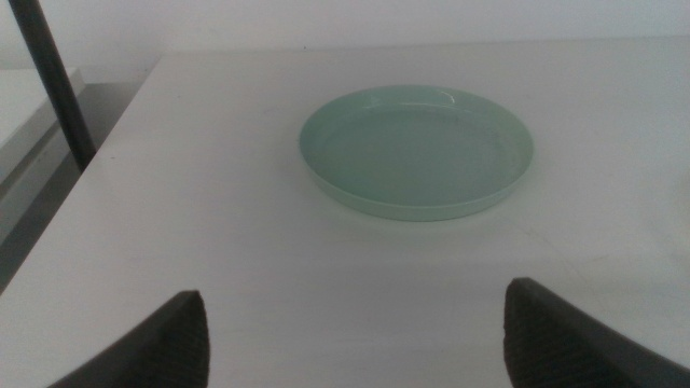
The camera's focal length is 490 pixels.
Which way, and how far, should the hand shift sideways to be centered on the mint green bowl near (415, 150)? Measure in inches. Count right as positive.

+2.2

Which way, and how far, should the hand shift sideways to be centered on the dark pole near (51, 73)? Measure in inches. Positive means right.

-9.0

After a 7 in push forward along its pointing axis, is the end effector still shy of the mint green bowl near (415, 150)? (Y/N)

Y

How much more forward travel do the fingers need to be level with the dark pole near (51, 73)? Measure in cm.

28.3

